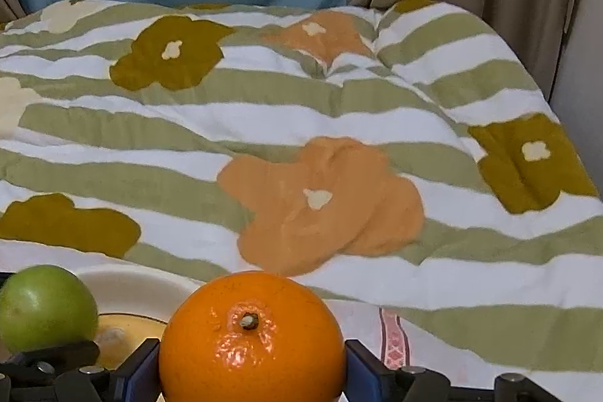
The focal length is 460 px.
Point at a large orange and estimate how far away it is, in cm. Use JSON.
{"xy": [254, 348], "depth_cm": 11.8}
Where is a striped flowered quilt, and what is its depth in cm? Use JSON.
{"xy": [380, 157], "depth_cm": 63.9}
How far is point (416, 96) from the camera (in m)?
0.694
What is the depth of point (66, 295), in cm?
20.9
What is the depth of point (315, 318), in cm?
12.7
